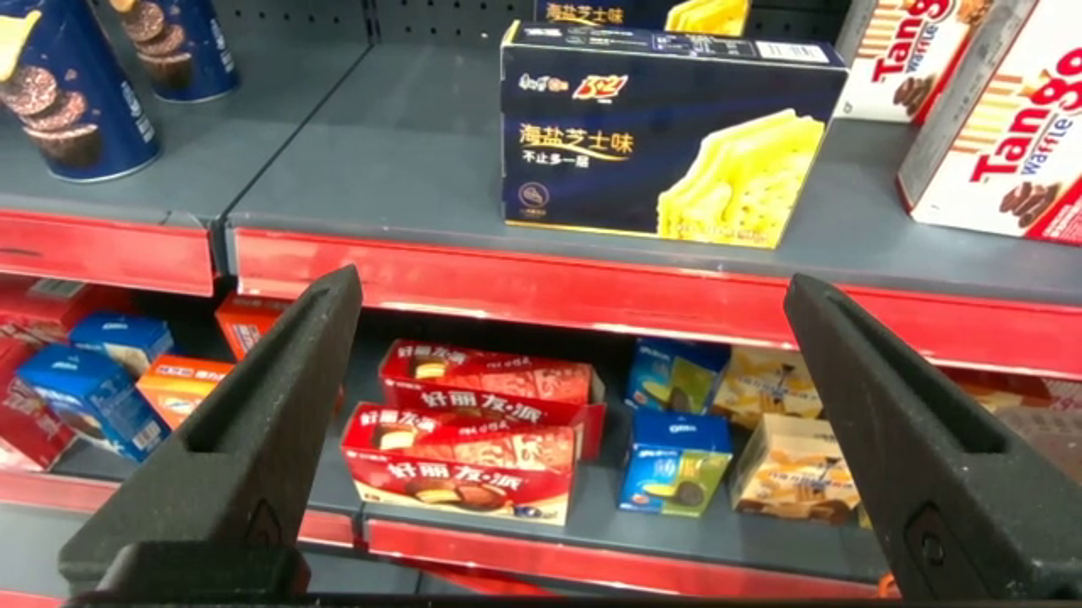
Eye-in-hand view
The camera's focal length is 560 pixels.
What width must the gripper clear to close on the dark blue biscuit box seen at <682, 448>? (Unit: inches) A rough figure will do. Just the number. 3
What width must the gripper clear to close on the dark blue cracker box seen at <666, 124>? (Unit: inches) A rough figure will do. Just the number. 4
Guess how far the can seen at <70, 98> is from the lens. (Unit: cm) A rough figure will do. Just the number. 29
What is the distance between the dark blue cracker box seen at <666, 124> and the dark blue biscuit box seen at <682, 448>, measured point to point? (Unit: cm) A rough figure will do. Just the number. 31
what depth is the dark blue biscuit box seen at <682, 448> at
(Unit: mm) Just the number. 466
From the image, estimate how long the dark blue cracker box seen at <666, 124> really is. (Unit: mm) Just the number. 138
